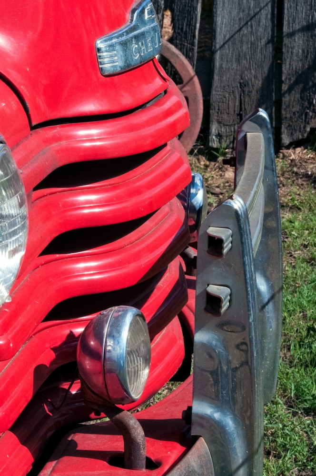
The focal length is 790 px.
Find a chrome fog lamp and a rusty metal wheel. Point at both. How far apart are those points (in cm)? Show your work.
Chrome fog lamp: pixel (115, 355), depth ≈ 116.9 cm
Rusty metal wheel: pixel (187, 92), depth ≈ 289.8 cm
Offset in the image plane ≈ 72.8 cm
Depth offset = 289.8 - 116.9 = 172.9 cm
Total distance = sqrt(offset in the image plane^2 + depth offset^2) = sqrt(72.8^2 + 172.9^2) = 187.6 cm
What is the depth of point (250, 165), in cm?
145.6
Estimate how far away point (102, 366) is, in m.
1.178
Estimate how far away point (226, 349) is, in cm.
125.2
